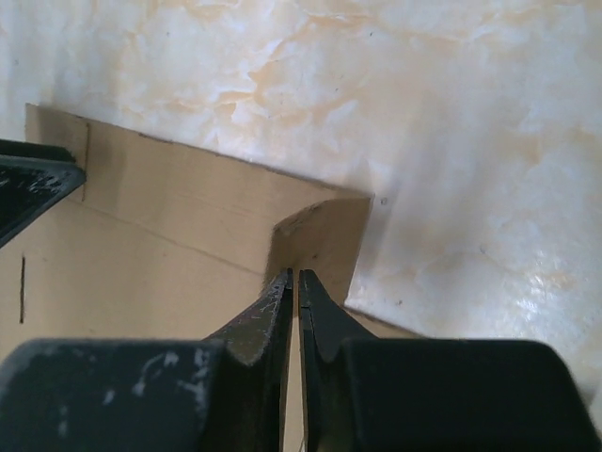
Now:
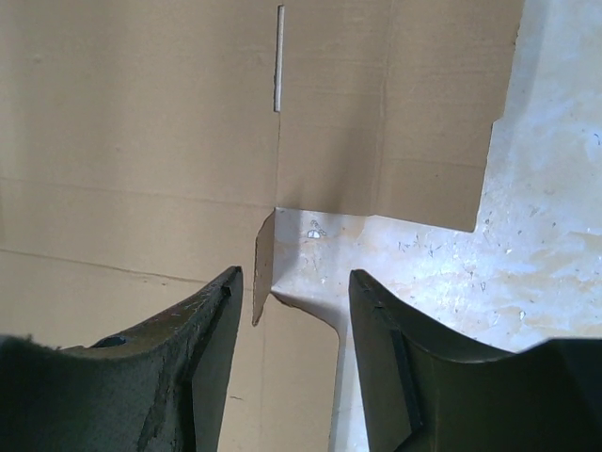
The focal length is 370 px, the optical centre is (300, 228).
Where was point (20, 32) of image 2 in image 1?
[80, 302]
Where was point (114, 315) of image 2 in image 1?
out of view
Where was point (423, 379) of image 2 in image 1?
on the gripper
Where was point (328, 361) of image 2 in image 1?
out of view
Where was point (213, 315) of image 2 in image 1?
on the gripper
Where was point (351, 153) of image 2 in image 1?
out of view
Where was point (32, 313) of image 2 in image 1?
out of view
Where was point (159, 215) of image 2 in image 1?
out of view
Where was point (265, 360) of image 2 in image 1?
out of view
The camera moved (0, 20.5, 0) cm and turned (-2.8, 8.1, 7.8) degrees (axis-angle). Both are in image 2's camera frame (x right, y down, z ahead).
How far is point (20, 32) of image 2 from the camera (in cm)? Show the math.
Match in image 1: (80, 302)
Lens distortion: small
With the camera's turn undone = (80, 302) rotated by (2.8, -8.1, -7.8) degrees = (18, 325)
Shift in y = 325 - 32 = 293 px
Pixels from centre = 325 - 228 = 97 px
Depth = (focal length * move down - pixels from centre * move ahead) / shift = (370 * 20.5 - 97 * 0) / 293 = (7585 - 0) / 293 = 7585 / 293 = 25.9 cm
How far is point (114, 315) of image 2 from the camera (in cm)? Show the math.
Match in image 1: out of view, so can't triangulate
Estimated depth ~ 29.8 cm
